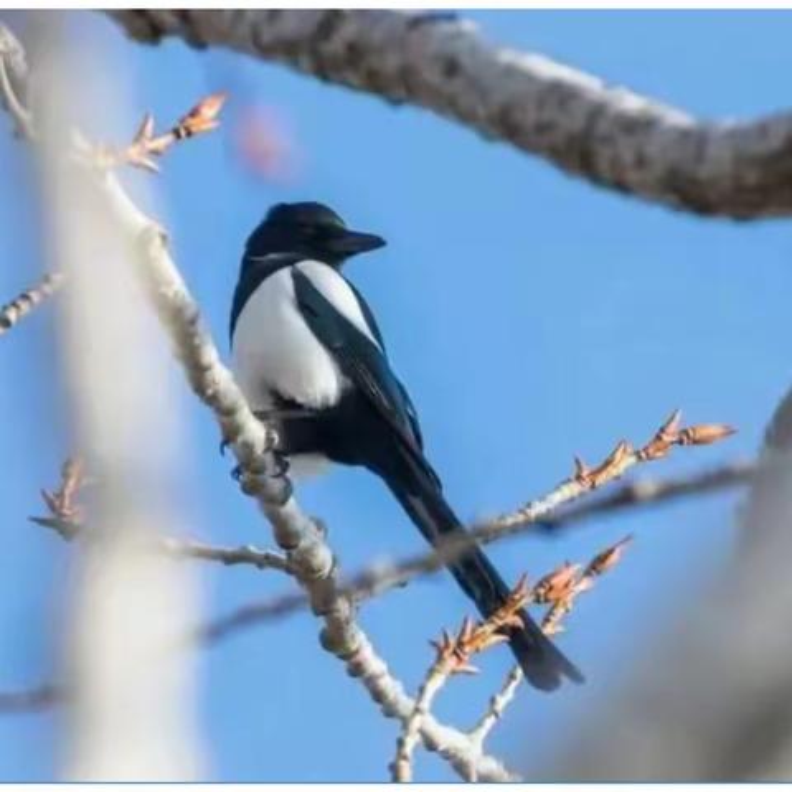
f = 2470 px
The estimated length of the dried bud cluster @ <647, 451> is 0.10 metres.
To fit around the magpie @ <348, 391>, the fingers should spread 0.11 metres.
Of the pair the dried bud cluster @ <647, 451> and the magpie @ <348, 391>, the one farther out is the magpie.
